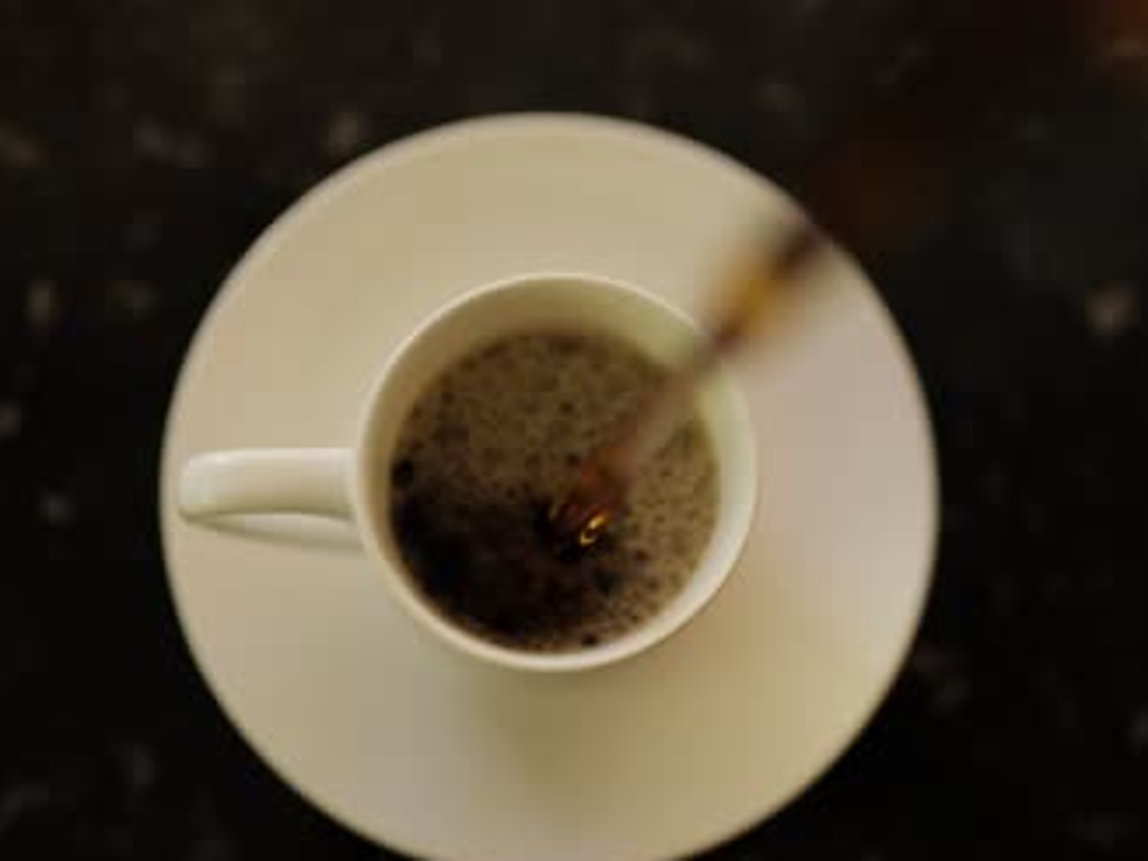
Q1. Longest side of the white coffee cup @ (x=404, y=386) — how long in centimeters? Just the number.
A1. 10.3

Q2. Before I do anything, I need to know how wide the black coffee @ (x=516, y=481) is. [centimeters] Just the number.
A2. 6.2

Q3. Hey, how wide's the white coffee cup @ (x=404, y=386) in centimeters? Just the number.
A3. 6.8

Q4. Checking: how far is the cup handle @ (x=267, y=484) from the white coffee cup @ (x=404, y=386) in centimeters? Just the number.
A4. 3.5

